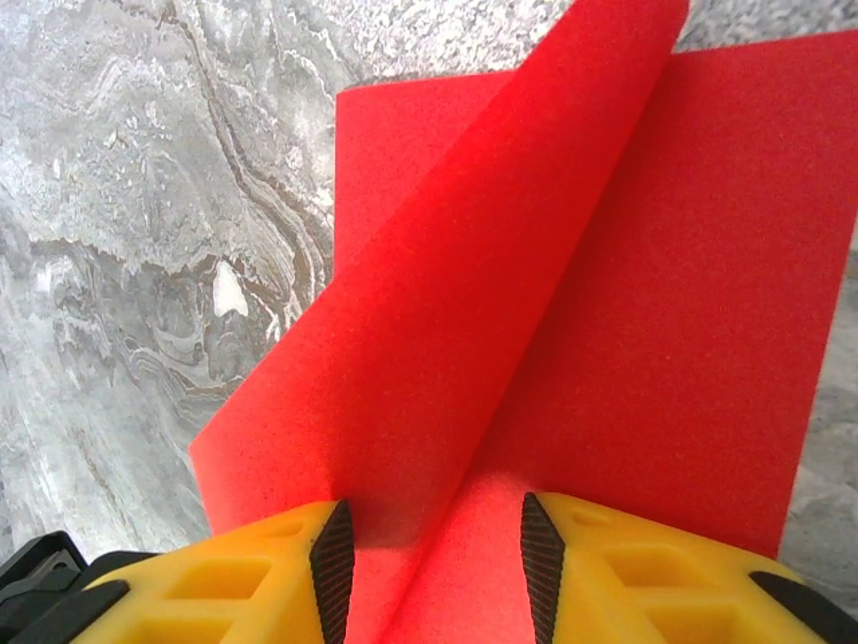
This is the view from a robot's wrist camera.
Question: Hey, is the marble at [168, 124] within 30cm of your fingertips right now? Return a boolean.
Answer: true

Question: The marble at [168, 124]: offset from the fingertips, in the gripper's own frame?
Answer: left: 8.9cm, then up: 5.8cm, then forward: 11.8cm

